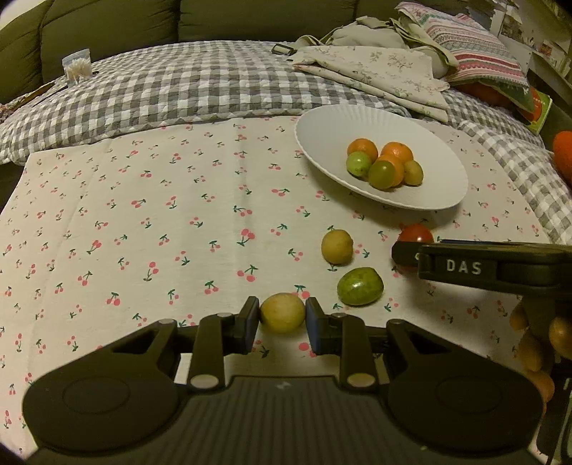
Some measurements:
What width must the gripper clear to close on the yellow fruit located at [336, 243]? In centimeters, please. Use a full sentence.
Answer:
The estimated width of the yellow fruit located at [336, 243] is 2.6 cm.
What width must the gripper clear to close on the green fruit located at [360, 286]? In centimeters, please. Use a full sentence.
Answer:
The estimated width of the green fruit located at [360, 286] is 3.3 cm.
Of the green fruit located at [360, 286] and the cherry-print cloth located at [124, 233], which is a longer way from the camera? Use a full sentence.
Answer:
Of the green fruit located at [360, 286] and the cherry-print cloth located at [124, 233], the one sitting further away is the cherry-print cloth.
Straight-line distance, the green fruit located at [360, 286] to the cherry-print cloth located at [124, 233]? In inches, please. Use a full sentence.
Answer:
The straight-line distance between the green fruit located at [360, 286] and the cherry-print cloth located at [124, 233] is 8.5 in.
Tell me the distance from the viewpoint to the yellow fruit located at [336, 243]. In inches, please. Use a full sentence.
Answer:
The estimated depth of the yellow fruit located at [336, 243] from the camera is 8.1 in.
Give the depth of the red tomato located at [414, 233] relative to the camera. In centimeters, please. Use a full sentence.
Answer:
Looking through the camera, the red tomato located at [414, 233] is about 20.4 cm away.
